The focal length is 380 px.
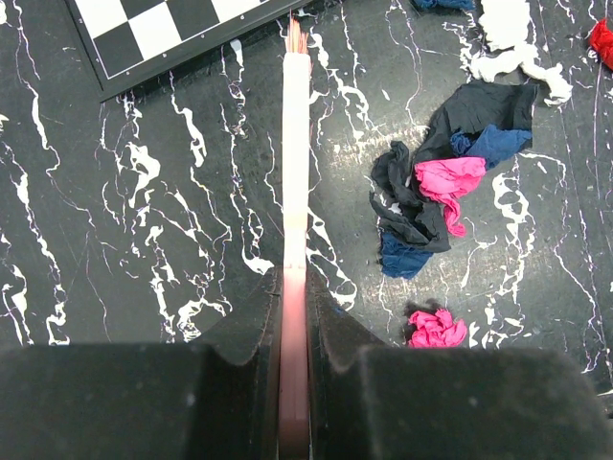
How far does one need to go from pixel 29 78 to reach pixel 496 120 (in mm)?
414

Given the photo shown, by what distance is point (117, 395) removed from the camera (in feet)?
0.10

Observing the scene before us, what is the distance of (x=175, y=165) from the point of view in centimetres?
33.7

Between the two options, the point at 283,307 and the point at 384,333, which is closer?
the point at 283,307

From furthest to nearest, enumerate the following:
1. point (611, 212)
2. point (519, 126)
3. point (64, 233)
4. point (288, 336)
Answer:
point (64, 233) → point (611, 212) → point (519, 126) → point (288, 336)

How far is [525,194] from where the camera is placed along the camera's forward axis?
1.007 ft

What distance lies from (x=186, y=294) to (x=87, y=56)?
222mm

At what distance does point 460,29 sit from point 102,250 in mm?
368

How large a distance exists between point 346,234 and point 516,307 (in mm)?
157

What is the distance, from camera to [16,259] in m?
0.36

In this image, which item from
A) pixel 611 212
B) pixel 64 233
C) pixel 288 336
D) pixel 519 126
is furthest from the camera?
pixel 64 233

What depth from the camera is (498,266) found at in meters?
0.32

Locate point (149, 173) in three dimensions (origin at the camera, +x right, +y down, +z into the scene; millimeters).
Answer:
(-136, -54, 340)

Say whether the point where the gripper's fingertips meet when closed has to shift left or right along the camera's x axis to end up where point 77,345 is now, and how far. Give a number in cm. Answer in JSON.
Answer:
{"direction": "left", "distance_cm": 1.8}

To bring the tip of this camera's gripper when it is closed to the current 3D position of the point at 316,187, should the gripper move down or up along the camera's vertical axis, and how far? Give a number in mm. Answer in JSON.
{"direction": "up", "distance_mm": 58}

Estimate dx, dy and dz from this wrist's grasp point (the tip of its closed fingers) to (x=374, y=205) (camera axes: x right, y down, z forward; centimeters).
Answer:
(6.2, -4.0, 15.5)

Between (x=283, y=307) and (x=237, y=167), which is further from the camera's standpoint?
(x=237, y=167)

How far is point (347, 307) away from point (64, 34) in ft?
1.16

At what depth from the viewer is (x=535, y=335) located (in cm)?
31.6

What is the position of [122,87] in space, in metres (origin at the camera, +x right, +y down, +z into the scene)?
(-0.150, -0.123, 0.314)

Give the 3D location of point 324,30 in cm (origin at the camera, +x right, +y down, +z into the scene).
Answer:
(2.1, -17.0, 31.2)

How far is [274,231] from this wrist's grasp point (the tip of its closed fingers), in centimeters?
18.5

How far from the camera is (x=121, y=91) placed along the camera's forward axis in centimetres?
31.5

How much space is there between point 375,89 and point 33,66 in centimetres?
31.4

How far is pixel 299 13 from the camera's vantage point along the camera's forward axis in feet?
1.03

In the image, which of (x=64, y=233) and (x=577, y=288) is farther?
(x=64, y=233)

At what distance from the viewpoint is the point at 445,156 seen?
0.964ft
